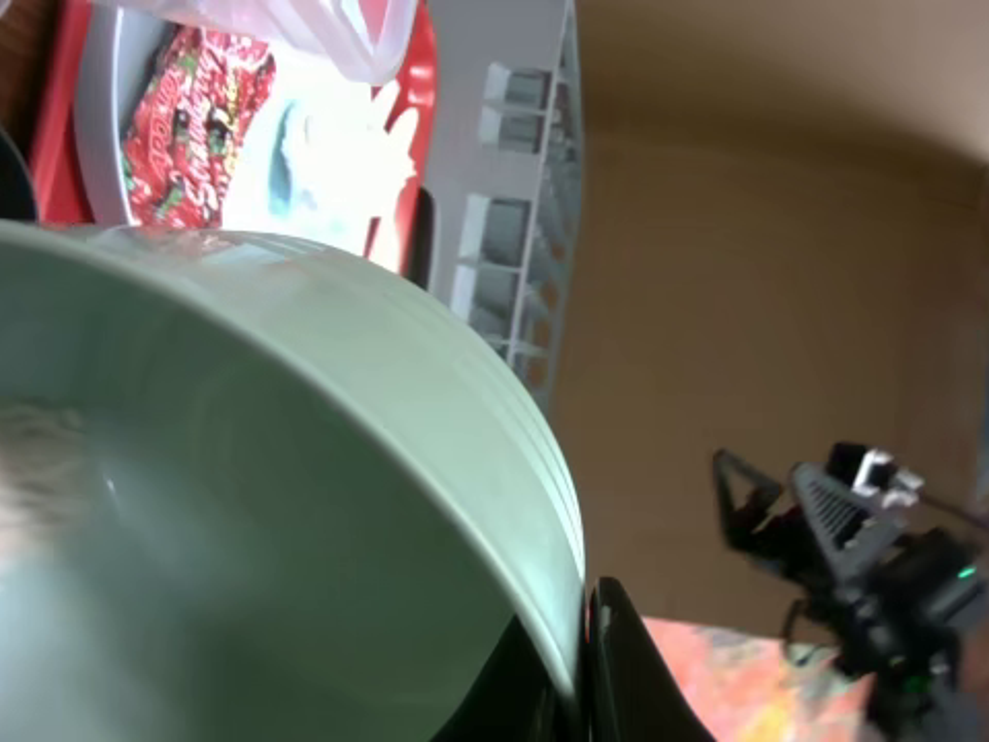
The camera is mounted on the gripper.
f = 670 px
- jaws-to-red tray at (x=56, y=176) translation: left 5.6 in, up 1.6 in, forward 4.5 in
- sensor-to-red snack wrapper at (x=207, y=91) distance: 8.8 in
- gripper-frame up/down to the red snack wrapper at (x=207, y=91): up 2.3 in
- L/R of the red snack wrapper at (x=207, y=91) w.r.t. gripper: left
